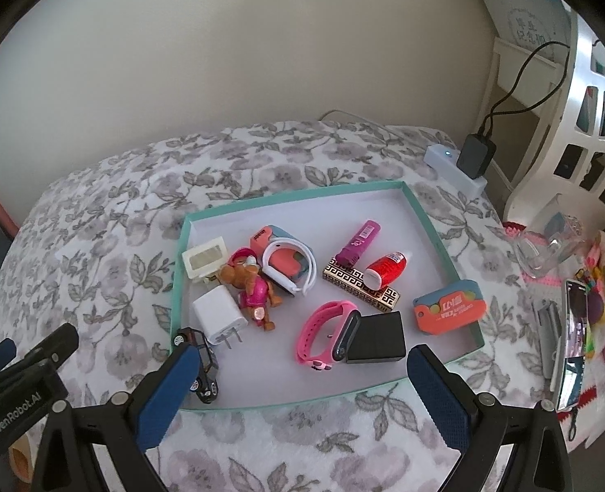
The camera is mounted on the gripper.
Question: Which of the orange case seen at (288, 265) and the white charger plug seen at (219, 314) is at the front, depth-wise?
Answer: the white charger plug

Question: Which of the point at (220, 300) and the purple tube seen at (360, 241) is at the front, depth-wise?
Answer: the point at (220, 300)

Question: Which of the black block seen at (376, 338) and the black adapter seen at (466, 163) is at the front, depth-wise?
Answer: the black block

Question: Which of the point at (157, 215) and the patterned bar seen at (358, 292) is at the front, depth-wise?
Answer: the patterned bar seen at (358, 292)

Question: Which of the point at (264, 385) and the point at (111, 193) is at the front, depth-wise?
Answer: the point at (264, 385)

Question: Which of the point at (147, 268) and the red bottle seen at (387, 267) is at the front, depth-wise?
Answer: the red bottle seen at (387, 267)

Question: What's the range from the camera to the point at (259, 150)? A rough figure will do.
Answer: 17 inches

